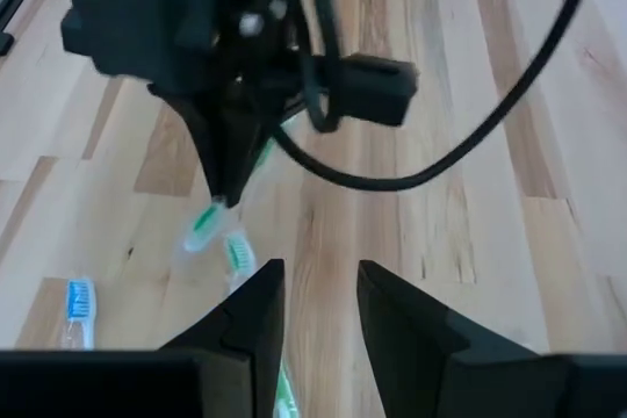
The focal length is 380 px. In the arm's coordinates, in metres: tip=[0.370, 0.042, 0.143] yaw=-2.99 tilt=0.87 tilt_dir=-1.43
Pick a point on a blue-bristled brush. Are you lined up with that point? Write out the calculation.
Blue-bristled brush: pixel (80, 289)
Going straight down, the gripper lands at: (299, 355)
Error right in the picture ≈ -0.144 m
Error up in the picture ≈ 0.037 m
Picture right, in the arm's axes = (cos(yaw), sin(yaw)) = (cos(-2.99), sin(-2.99)) = (-0.989, -0.151)
Picture up, in the arm's axes = (-sin(yaw), cos(yaw)) = (0.151, -0.989)
Move = error right * picture right + error up * picture up = -0.144 * (-0.989, -0.151) + 0.037 * (0.151, -0.989) = (0.148, -0.015) m
New position = tip + move = (0.370, 0.042) + (0.148, -0.015) = (0.518, 0.027) m
Distance to move = sqrt(0.148^2 + (-0.015)^2) = 0.149 m
Lined up (within 0.02 m)? 0.149 >= 0.02, so no
